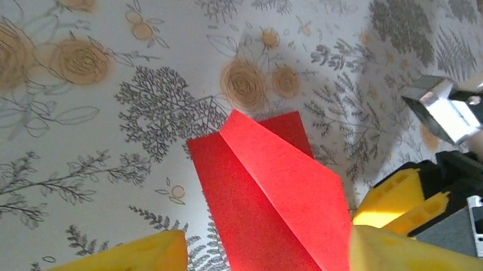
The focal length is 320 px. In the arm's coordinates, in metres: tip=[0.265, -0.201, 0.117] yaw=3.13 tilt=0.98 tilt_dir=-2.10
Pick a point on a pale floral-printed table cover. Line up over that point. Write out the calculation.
Pale floral-printed table cover: at (135, 36)
Going straight down, the gripper lands at: (157, 244)
Gap right in the picture ≈ -0.027 m
Gap up in the picture ≈ 0.121 m
Picture right, in the arm's axes = (cos(yaw), sin(yaw)) = (cos(3.13), sin(3.13)) = (-1.000, 0.012)
Picture up, in the arm's axes = (-sin(yaw), cos(yaw)) = (-0.012, -1.000)
Move = gap right · picture right + gap up · picture up = -0.027 · (-1.000, 0.012) + 0.121 · (-0.012, -1.000) = (0.026, -0.121) m
Target = tip + move = (0.265, -0.201) + (0.026, -0.121) = (0.291, -0.322) m
Length of the move = √(0.026² + (-0.121)²) = 0.124 m
Already lined up (within 0.02 m)? 0.124 ≥ 0.02, so no
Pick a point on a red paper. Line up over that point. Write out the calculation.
Red paper: at (278, 206)
Going straight down, the gripper lands at: (157, 244)
Gap right in the picture ≈ 0.078 m
Gap up in the picture ≈ 0.023 m
Picture right, in the arm's axes = (cos(yaw), sin(yaw)) = (cos(3.13), sin(3.13)) = (-1.000, 0.012)
Picture up, in the arm's axes = (-sin(yaw), cos(yaw)) = (-0.012, -1.000)
Move = gap right · picture right + gap up · picture up = 0.078 · (-1.000, 0.012) + 0.023 · (-0.012, -1.000) = (-0.078, -0.022) m
Target = tip + move = (0.265, -0.201) + (-0.078, -0.022) = (0.187, -0.223) m
Length of the move = √((-0.078)² + (-0.022)²) = 0.081 m
Already lined up (within 0.02 m)? 0.081 ≥ 0.02, so no
